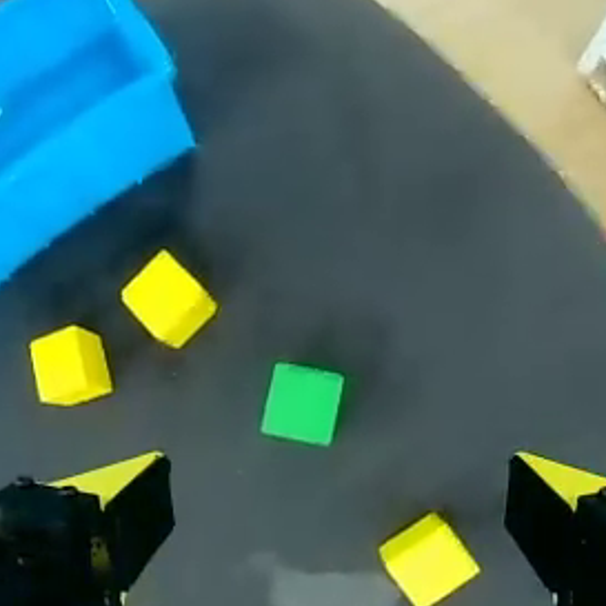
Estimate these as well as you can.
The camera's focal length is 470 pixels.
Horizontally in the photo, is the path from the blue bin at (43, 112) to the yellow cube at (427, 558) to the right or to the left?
Right.
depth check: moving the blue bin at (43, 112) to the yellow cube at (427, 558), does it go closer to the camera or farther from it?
Closer.
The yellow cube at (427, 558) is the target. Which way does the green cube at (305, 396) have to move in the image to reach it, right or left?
Right.
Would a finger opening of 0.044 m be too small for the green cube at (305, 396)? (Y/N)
N.
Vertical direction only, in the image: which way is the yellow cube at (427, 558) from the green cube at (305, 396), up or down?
Down.
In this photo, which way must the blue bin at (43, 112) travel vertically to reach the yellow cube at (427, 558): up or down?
Down.
